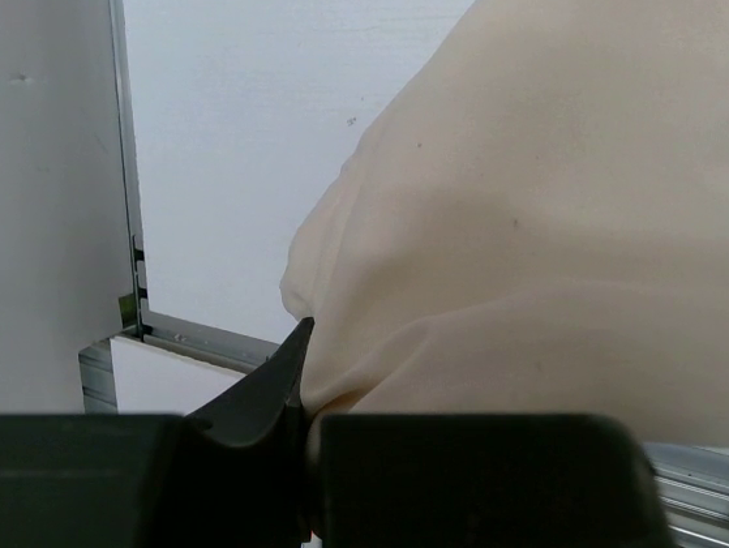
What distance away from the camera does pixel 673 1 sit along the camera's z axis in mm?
189

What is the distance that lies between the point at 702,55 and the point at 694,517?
0.199m

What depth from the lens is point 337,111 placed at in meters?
0.259

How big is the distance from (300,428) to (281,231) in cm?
21.2

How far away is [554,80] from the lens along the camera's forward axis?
0.201 m

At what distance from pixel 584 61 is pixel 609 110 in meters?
0.021

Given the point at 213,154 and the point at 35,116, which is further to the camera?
the point at 35,116

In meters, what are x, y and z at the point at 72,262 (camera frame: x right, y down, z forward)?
(-0.217, -0.008, 0.372)

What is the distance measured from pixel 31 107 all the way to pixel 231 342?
202 mm

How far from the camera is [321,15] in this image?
0.817ft

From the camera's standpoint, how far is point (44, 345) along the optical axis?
36.3 cm

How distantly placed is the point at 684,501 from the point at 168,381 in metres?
0.311

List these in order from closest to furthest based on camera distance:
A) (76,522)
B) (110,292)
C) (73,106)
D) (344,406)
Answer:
(76,522) < (344,406) < (73,106) < (110,292)

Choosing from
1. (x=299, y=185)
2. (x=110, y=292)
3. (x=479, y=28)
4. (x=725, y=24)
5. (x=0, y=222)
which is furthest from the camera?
(x=110, y=292)

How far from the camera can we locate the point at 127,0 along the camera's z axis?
0.297 m

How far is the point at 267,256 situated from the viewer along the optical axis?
301mm

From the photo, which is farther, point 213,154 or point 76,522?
point 213,154

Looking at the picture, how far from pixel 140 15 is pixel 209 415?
0.985ft

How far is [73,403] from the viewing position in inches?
15.52

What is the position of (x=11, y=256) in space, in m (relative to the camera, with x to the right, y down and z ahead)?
(-0.234, -0.012, 0.330)

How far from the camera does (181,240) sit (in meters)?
0.327

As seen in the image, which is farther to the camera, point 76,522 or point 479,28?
point 479,28

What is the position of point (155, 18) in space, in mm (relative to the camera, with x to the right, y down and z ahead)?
(-122, -149, 292)
